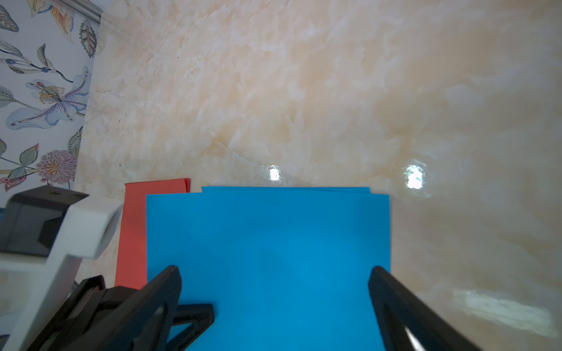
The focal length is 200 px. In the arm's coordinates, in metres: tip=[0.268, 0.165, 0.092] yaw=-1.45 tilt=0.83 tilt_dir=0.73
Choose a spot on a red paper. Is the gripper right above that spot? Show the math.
Red paper: at (131, 255)
Spot straight below the gripper: (325, 254)
Gap right in the image ≈ -0.335 m
Gap up in the image ≈ -0.039 m
Image right, in the arm's axes = (cos(yaw), sin(yaw)) = (cos(-1.45), sin(-1.45)) = (0.121, -0.993)
Image up, in the arm's axes = (-sin(yaw), cos(yaw)) = (0.993, 0.121)
Move = gap right × image right + gap up × image up = -0.335 × (0.121, -0.993) + (-0.039) × (0.993, 0.121) = (-0.079, 0.328) m
Goal = tip + move = (0.268, 0.165) + (-0.079, 0.328) = (0.189, 0.493) m
Distance to move = √((-0.079)² + 0.328²) = 0.337 m
Lined up (within 0.02 m)? 0.337 ≥ 0.02, so no
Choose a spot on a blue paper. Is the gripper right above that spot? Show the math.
Blue paper: at (276, 256)
Spot straight below the gripper: (325, 254)
Gap right in the image ≈ -0.038 m
Gap up in the image ≈ -0.004 m
Image right, in the arm's axes = (cos(yaw), sin(yaw)) = (cos(-1.45), sin(-1.45)) = (0.121, -0.993)
Image up, in the arm's axes = (-sin(yaw), cos(yaw)) = (0.993, 0.121)
Move = gap right × image right + gap up × image up = -0.038 × (0.121, -0.993) + (-0.004) × (0.993, 0.121) = (-0.009, 0.037) m
Goal = tip + move = (0.268, 0.165) + (-0.009, 0.037) = (0.259, 0.202) m
Distance to move = √((-0.009)² + 0.037²) = 0.038 m
Lined up (within 0.02 m)? 0.038 ≥ 0.02, so no
